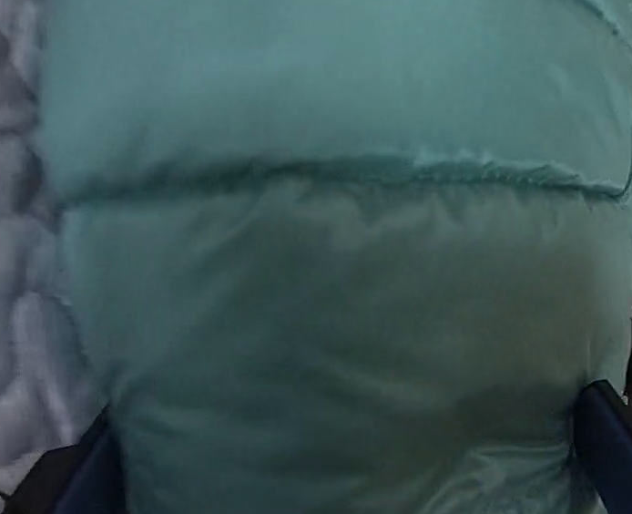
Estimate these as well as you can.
Input: Measure the straight-line distance from the spot at x=383, y=104 to the spot at x=184, y=415. [inches] No need to be exact.
Output: Best guess: 2 in.
Input: Distance of the teal puffer jacket at x=348, y=87 from the lens, in inches? No need to be exact.
Output: 3 in.
Input: The spot at x=315, y=44 to the spot at x=222, y=458, how far, in inches? No need to be exact.
Output: 3 in or so.
Input: Report the depth value at the spot at x=249, y=156. [inches] No need to be exact.
Output: 3 in or so.
Input: Where along the depth axis is the spot at x=333, y=126, counting from the camera, in inches? No need to be exact.
Output: Maybe 3 in.
Input: What distance is the spot at x=383, y=104 from the camera at, in inches? No need to be exact.
Output: The camera is 3 in from the spot at x=383, y=104.
Input: How far back from the lens is the spot at x=315, y=44, in inches? No need to be exact.
Output: 3 in, roughly.
